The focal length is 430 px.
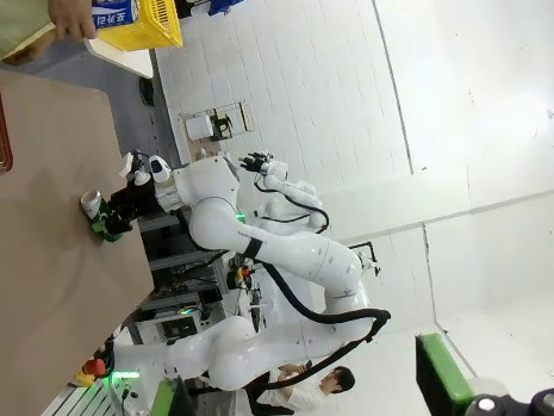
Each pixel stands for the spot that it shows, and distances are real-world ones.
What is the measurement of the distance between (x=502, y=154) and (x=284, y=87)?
2.431 metres

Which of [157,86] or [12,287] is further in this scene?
[157,86]

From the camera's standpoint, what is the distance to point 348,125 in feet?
14.128

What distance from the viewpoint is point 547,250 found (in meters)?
4.314

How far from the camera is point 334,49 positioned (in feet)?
13.726

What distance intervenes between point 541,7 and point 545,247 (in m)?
2.745

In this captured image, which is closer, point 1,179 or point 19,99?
point 1,179

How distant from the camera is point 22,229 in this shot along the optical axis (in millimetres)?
672

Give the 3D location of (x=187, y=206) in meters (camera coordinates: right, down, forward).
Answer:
(-0.202, -0.003, 0.964)

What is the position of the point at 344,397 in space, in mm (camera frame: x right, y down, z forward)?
(653, 1826, 3861)

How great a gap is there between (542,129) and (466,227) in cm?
141.7

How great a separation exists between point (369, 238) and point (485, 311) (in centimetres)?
163.9

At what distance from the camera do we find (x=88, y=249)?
90.2cm

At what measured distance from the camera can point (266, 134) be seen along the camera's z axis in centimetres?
440.4

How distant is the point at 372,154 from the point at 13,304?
4.049m

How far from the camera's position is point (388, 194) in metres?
4.389

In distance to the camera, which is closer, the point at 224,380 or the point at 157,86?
the point at 224,380

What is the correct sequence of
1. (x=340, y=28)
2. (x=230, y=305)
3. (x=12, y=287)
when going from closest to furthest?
(x=12, y=287), (x=230, y=305), (x=340, y=28)

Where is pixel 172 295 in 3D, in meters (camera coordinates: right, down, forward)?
(-0.720, 0.593, 2.860)

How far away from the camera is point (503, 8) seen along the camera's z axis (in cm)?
389.9

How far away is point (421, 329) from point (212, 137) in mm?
3284

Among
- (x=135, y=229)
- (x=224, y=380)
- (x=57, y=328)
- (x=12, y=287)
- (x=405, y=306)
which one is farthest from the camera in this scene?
(x=405, y=306)

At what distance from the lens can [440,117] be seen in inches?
165.12
